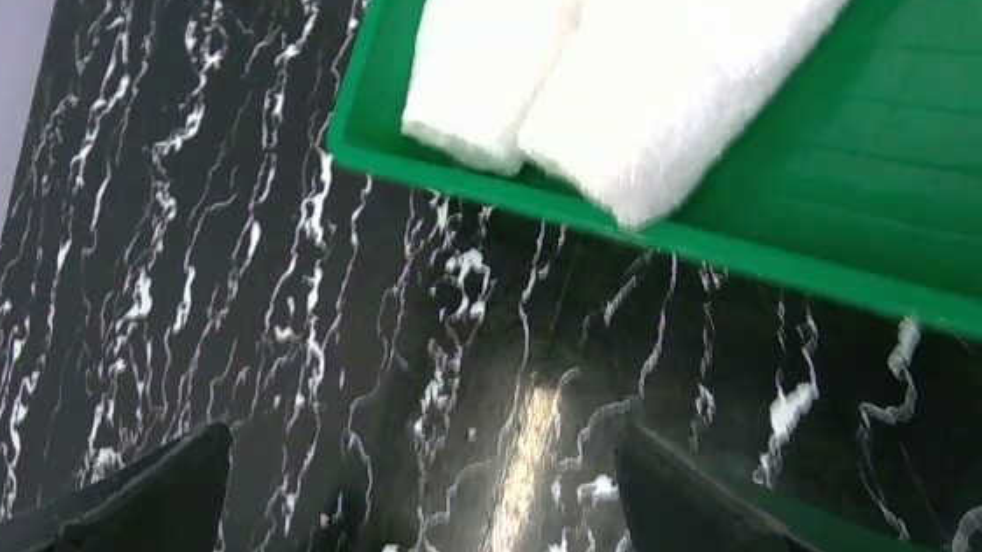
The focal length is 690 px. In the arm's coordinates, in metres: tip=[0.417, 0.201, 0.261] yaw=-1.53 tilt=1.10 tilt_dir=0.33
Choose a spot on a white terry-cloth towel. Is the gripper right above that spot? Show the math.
White terry-cloth towel: at (704, 14)
Going straight down, the gripper lands at: (654, 448)
Error right in the picture ≈ 0.050 m
Error up in the picture ≈ 0.169 m
Picture right, in the arm's axes = (cos(yaw), sin(yaw)) = (cos(-1.53), sin(-1.53)) = (0.041, -0.999)
Picture up, in the arm's axes = (-sin(yaw), cos(yaw)) = (0.999, 0.041)
Move = error right × picture right + error up × picture up = 0.050 × (0.041, -0.999) + 0.169 × (0.999, 0.041) = (0.171, -0.043) m
New position = tip + move = (0.417, 0.201) + (0.171, -0.043) = (0.588, 0.158) m
Distance to move = √(0.171² + (-0.043)²) = 0.176 m
Lined up (within 0.02 m)? 0.176 ≥ 0.02, so no
